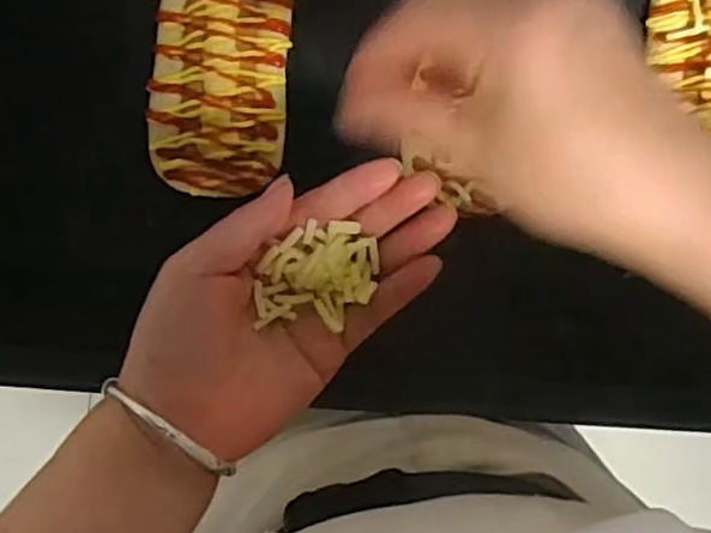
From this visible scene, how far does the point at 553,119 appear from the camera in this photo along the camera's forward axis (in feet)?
0.786

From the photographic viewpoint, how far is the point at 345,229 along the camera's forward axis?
340 millimetres

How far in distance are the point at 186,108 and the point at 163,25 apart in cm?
4.9

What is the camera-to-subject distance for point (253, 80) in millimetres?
427

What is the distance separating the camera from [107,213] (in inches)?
18.69

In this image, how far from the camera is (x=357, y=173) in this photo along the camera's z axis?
333mm

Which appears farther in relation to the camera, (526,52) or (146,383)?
(146,383)

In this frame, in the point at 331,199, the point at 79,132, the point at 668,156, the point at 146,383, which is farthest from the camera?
the point at 79,132

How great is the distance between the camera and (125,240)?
481 mm

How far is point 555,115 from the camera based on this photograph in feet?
0.785

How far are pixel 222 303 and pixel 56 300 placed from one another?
0.172m

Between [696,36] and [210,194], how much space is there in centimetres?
30.6

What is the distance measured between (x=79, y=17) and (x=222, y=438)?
11.71 inches

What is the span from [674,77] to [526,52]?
26.1 cm

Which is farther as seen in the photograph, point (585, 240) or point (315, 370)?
point (315, 370)

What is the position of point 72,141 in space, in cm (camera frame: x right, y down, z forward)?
(-17.8, -7.8, 46.0)

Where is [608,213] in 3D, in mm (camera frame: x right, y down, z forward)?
(82, -17, 242)

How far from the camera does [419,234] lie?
0.344m

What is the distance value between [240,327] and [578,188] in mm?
159

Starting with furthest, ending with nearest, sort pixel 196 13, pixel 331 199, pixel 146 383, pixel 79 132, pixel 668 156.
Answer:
pixel 79 132, pixel 196 13, pixel 331 199, pixel 146 383, pixel 668 156

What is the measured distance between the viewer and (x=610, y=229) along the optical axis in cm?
24.4

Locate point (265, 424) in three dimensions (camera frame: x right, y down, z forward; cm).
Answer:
(-4.0, 7.0, 32.9)

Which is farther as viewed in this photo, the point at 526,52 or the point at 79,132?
the point at 79,132
